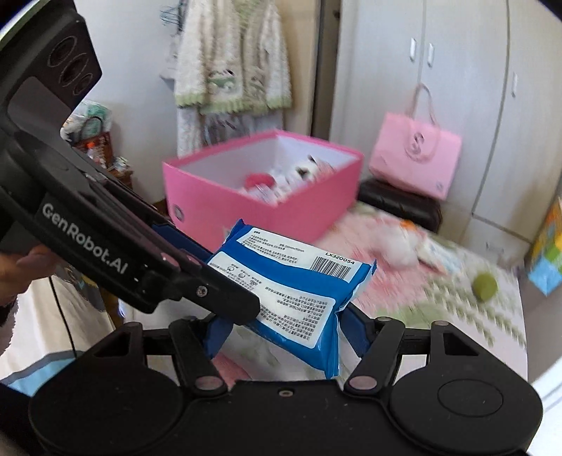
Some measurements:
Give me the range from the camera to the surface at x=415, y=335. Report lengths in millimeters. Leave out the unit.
83
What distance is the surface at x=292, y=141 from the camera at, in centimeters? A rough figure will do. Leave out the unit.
51
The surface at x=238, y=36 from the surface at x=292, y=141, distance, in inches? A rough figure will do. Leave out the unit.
30
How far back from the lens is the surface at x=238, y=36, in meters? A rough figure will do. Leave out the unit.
0.81
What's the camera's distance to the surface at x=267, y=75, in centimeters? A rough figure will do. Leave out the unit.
102
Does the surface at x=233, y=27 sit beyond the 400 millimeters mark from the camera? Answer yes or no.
yes
